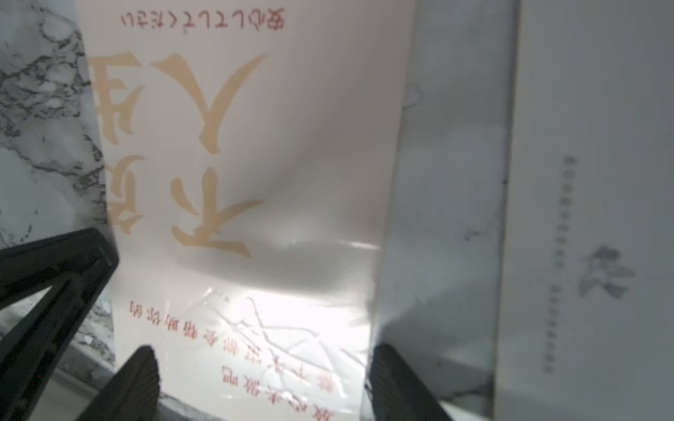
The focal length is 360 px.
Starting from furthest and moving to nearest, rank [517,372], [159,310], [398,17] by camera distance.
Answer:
[159,310]
[517,372]
[398,17]

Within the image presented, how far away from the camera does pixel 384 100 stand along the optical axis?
0.280ft

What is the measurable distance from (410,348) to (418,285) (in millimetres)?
18

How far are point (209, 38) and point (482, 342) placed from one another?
101 millimetres

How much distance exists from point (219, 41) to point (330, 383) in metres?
0.10

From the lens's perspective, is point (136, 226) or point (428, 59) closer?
point (428, 59)

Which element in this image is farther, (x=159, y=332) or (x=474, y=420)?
(x=159, y=332)

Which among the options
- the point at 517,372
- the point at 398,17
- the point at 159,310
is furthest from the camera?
the point at 159,310

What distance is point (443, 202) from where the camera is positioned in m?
0.09

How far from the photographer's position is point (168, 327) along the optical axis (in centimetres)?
12.8

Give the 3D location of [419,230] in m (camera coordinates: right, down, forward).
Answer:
(0.019, 0.004, 0.094)

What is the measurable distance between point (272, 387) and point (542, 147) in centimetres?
10.1

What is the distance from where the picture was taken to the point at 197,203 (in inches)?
4.25

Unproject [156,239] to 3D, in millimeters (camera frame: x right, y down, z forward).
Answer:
(-64, 10, 117)

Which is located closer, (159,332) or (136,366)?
(136,366)

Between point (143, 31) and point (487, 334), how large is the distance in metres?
0.12

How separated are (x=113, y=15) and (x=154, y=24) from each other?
1.6 cm

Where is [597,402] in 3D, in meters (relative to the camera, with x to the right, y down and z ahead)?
(0.056, 0.039, 0.098)

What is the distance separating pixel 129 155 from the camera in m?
0.11

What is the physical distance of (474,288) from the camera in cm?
9.6

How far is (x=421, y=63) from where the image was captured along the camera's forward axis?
8.1 cm

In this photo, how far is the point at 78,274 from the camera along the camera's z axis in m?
0.11

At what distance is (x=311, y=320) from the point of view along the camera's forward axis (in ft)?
0.36
